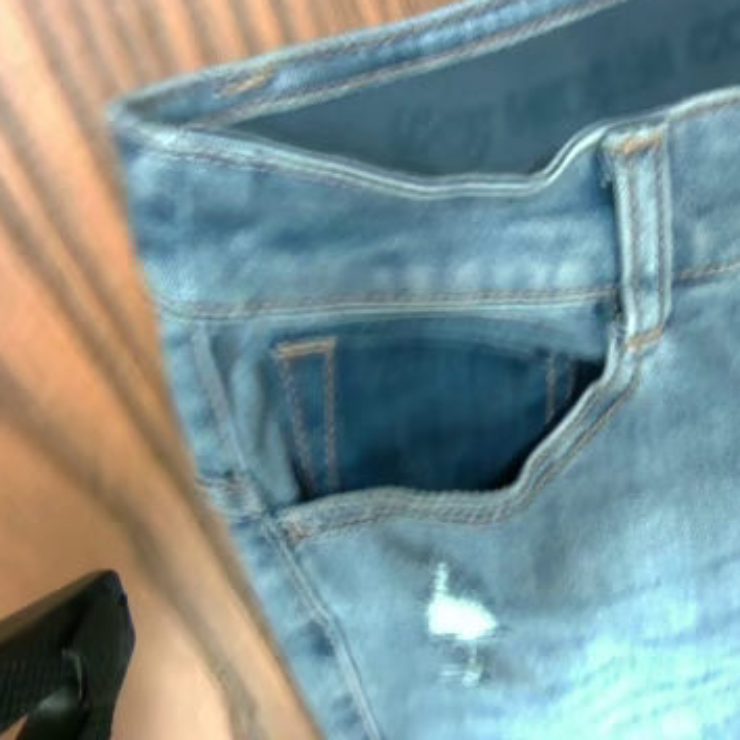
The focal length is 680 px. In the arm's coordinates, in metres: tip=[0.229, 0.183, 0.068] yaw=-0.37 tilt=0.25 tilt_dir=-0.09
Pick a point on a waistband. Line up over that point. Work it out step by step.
Waistband: pixel (287, 228)
Spot straight below the gripper: (381, 377)
Gap right in the image ≈ -0.020 m
Gap up in the image ≈ 0.038 m
Image right, in the arm's axes = (cos(yaw), sin(yaw)) = (cos(-0.37), sin(-0.37)) = (0.932, -0.362)
Image up, in the arm's axes = (-sin(yaw), cos(yaw)) = (0.362, 0.932)
Move = gap right × image right + gap up × image up = -0.020 × (0.932, -0.362) + 0.038 × (0.362, 0.932) = (-0.005, 0.043) m
Goal = tip + move = (0.229, 0.183) + (-0.005, 0.043) = (0.224, 0.226) m
Length of the move = √((-0.005)² + 0.043²) = 0.043 m
Lined up to begin with (within 0.02 m)? 0.043 ≥ 0.02, so no
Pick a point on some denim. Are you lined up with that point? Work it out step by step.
Denim: pixel (644, 299)
Spot straight below the gripper: (381, 377)
Gap right in the image ≈ 0.069 m
Gap up in the image ≈ 0.017 m
Image right, in the arm's axes = (cos(yaw), sin(yaw)) = (cos(-0.37), sin(-0.37)) = (0.932, -0.362)
Image up, in the arm's axes = (-sin(yaw), cos(yaw)) = (0.362, 0.932)
Move = gap right × image right + gap up × image up = 0.069 × (0.932, -0.362) + 0.017 × (0.362, 0.932) = (0.070, -0.009) m
Goal = tip + move = (0.229, 0.183) + (0.070, -0.009) = (0.299, 0.174) m
Length of the move = √(0.070² + (-0.009)²) = 0.071 m
Lined up (within 0.02 m)? 0.071 ≥ 0.02, so no
